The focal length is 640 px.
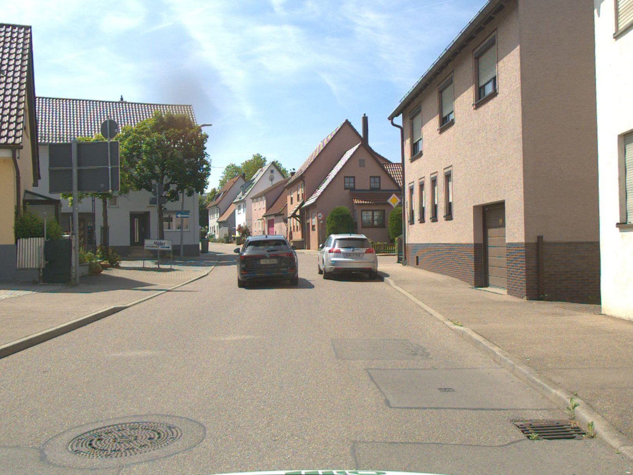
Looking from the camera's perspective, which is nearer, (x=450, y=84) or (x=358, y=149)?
(x=450, y=84)

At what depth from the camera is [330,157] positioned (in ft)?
183

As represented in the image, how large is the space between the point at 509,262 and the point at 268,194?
63.2m

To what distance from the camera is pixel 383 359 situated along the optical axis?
7.83 meters

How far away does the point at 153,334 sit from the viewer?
10.2 metres

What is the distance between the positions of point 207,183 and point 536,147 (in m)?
26.9

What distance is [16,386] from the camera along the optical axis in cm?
697

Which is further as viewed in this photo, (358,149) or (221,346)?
(358,149)

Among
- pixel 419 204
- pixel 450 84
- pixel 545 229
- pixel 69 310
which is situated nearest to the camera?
pixel 69 310

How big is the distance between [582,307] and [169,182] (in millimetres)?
28105

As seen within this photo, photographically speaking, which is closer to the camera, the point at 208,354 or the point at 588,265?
the point at 208,354

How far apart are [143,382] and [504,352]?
4.22 m

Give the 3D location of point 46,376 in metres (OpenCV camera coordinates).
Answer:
(-3.13, 1.54, 7.34)

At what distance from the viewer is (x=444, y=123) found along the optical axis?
69.6ft

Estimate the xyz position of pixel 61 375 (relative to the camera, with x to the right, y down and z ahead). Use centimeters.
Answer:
(-293, 152, 729)

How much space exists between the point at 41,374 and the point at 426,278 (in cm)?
1349

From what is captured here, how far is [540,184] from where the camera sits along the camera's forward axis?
14.2m

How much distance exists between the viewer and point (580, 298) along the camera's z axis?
13871 millimetres

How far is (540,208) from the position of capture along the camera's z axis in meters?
14.2

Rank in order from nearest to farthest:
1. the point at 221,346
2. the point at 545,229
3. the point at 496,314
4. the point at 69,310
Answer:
the point at 221,346 → the point at 496,314 → the point at 69,310 → the point at 545,229

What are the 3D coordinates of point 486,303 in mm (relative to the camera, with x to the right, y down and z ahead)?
(3453, 1284, 13071)

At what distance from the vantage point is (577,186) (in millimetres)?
14316

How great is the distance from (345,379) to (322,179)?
49383mm
